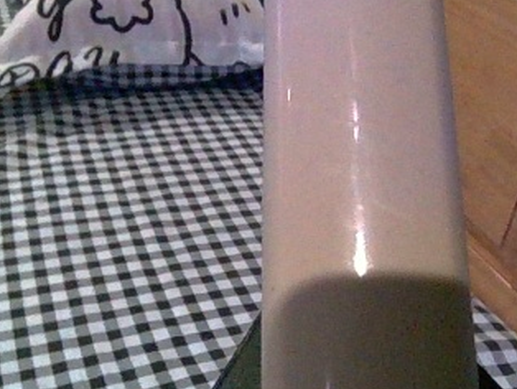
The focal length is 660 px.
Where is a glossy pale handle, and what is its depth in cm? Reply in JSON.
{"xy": [361, 106], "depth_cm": 7.8}
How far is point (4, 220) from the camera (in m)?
0.559
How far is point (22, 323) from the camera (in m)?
0.462
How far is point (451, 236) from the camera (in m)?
0.074
